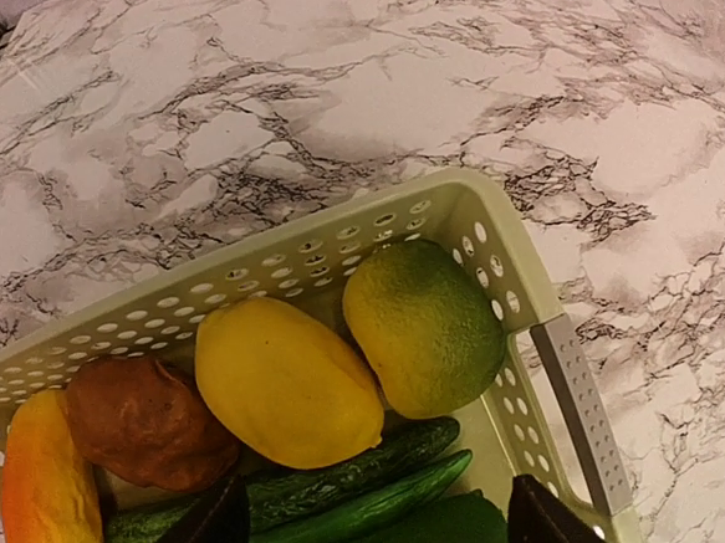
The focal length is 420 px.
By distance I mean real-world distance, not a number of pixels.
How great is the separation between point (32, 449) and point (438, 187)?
0.729 ft

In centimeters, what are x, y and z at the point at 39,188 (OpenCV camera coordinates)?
(-23.6, -6.2, 24.1)

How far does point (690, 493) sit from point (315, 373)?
260mm

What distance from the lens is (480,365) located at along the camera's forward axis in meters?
0.16

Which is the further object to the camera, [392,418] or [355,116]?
[355,116]

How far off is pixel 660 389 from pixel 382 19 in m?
0.32

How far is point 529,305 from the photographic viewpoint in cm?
14.0

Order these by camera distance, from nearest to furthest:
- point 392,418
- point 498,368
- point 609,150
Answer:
point 498,368 → point 392,418 → point 609,150

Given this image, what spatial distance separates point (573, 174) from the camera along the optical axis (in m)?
0.25

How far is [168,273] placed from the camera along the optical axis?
0.14 metres

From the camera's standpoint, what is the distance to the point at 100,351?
0.16 m

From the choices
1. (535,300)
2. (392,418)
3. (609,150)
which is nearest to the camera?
(535,300)

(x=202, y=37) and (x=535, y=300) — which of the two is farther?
(x=202, y=37)

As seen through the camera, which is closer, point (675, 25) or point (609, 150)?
point (609, 150)

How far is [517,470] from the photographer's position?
7.64 inches

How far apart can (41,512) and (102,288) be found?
0.14 meters

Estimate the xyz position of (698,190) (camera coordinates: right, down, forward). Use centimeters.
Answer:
(25.8, -6.5, 24.8)

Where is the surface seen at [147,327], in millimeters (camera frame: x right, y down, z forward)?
(-91, 23, 162)

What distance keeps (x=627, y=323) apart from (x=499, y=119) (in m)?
0.15

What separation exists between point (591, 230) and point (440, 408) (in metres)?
0.16

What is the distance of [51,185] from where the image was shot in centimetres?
24.1

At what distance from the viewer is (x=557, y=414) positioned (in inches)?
8.08

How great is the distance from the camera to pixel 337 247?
16.6 cm
